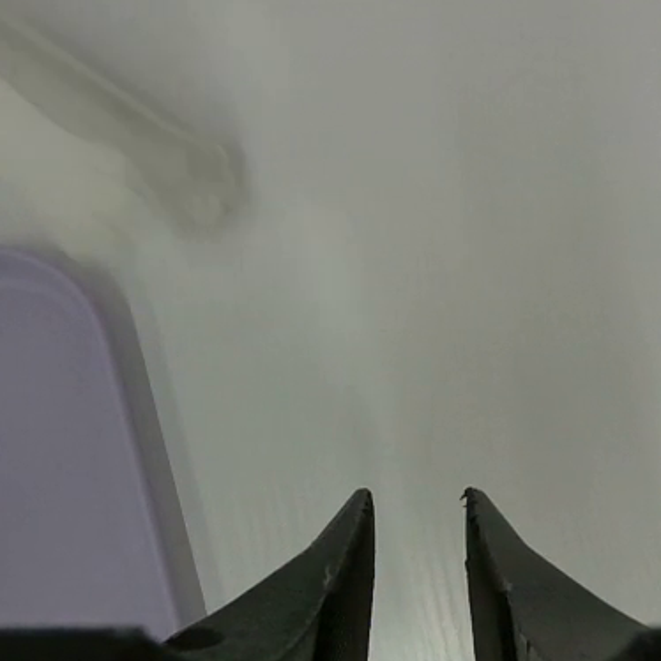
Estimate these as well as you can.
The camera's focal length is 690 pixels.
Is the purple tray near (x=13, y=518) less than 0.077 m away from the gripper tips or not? No
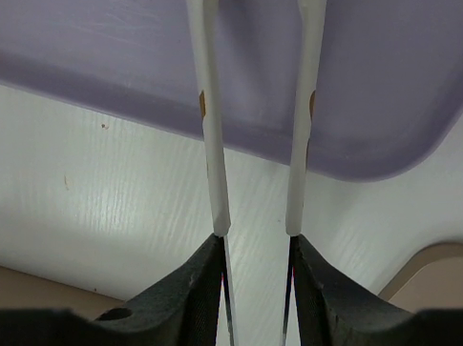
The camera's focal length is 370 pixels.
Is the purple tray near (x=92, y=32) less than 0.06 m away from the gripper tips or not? No
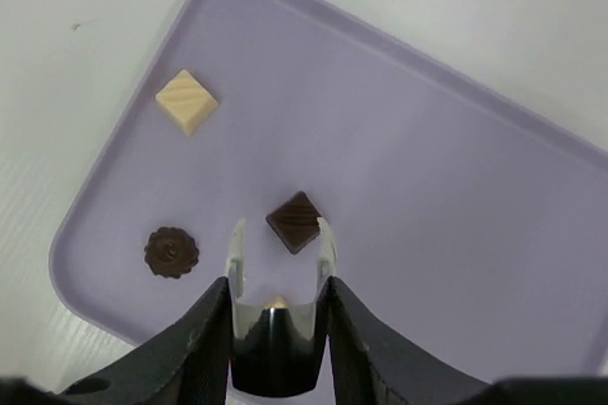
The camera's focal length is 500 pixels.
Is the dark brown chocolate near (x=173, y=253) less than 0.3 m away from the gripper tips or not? Yes
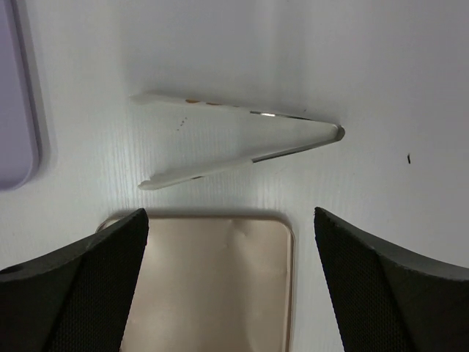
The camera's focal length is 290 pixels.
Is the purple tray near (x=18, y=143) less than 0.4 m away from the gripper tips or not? Yes
